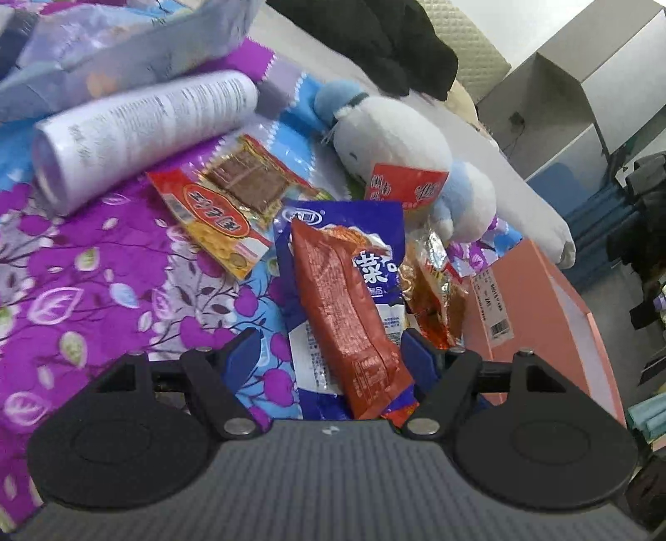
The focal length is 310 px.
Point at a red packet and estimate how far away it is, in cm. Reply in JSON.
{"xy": [410, 187], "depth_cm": 28.0}
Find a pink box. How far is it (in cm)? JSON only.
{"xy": [533, 308], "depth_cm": 25.5}
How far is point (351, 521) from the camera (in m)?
0.036
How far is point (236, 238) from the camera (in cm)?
20.1
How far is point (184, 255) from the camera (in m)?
0.171
